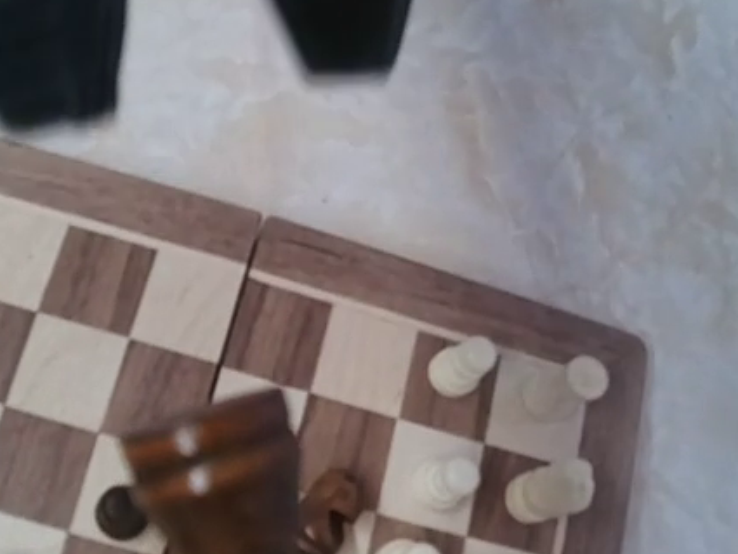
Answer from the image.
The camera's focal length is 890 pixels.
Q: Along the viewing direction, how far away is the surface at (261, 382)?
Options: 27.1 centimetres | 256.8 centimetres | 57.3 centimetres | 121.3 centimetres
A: 27.1 centimetres
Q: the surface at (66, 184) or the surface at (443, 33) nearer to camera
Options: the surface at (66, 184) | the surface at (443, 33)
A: the surface at (66, 184)
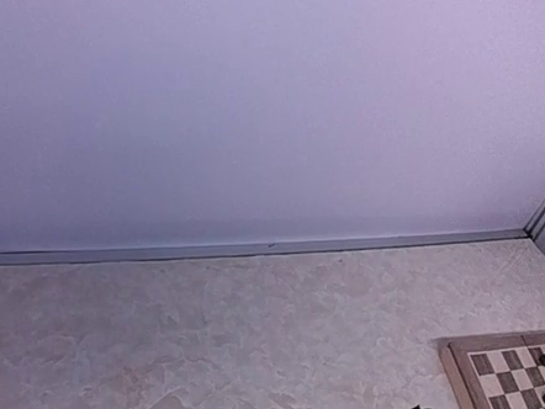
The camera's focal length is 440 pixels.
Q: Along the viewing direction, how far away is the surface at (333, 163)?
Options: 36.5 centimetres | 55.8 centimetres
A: 55.8 centimetres
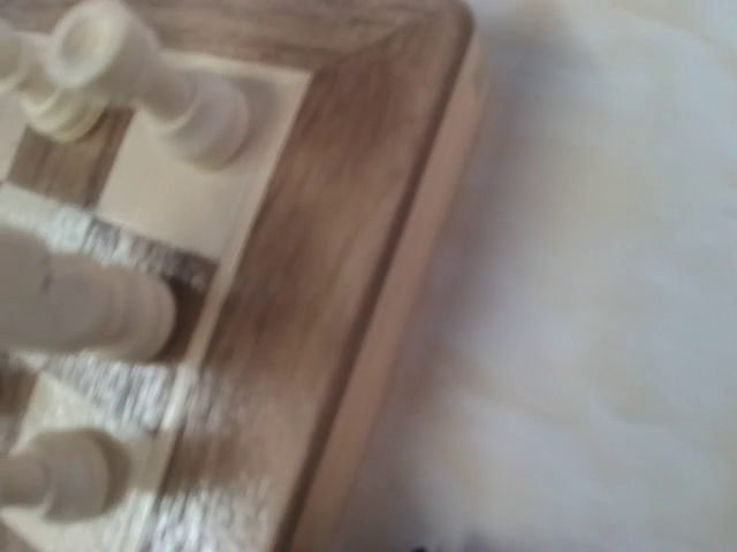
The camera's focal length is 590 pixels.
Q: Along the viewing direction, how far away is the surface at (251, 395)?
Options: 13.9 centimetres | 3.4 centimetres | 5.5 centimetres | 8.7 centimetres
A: 8.7 centimetres
